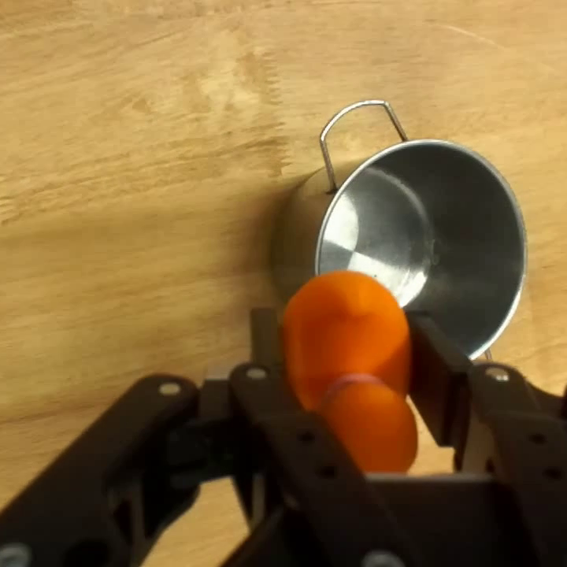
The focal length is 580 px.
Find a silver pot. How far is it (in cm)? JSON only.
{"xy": [416, 225], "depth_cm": 29.2}
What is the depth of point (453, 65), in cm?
29.9
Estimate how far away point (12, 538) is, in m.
0.081
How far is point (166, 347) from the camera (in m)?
0.280
